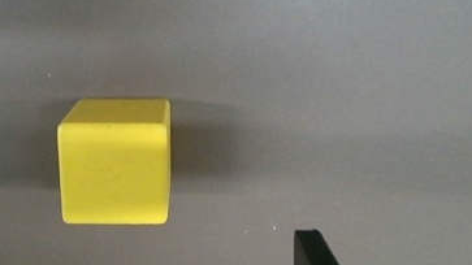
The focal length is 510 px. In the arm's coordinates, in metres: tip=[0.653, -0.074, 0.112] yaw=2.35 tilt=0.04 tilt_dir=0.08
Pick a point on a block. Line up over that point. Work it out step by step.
Block: pixel (115, 161)
Going straight down, the gripper lands at: (159, 162)
Offset right in the image ≈ -0.021 m
Offset up in the image ≈ 0.001 m
Image right, in the arm's axes = (cos(yaw), sin(yaw)) = (cos(2.35), sin(2.35)) = (-0.703, 0.711)
Image up, in the arm's axes = (-sin(yaw), cos(yaw)) = (-0.711, -0.703)
Move = offset right * image right + offset up * image up = -0.021 * (-0.703, 0.711) + 0.001 * (-0.711, -0.703) = (0.014, -0.016) m
New position = tip + move = (0.653, -0.074) + (0.014, -0.016) = (0.667, -0.090) m
Length of the move = sqrt(0.014^2 + (-0.016)^2) = 0.021 m
Lined up to begin with (within 0.02 m)? 0.021 >= 0.02, so no
